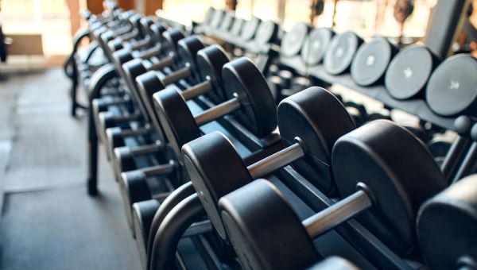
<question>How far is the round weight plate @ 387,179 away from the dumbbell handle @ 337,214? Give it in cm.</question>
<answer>roughly 8.8 cm</answer>
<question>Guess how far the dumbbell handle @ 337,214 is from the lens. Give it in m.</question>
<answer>roughly 0.826 m</answer>
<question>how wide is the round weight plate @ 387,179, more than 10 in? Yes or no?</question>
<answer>no</answer>
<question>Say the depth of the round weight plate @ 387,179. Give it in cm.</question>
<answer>roughly 78.7 cm</answer>
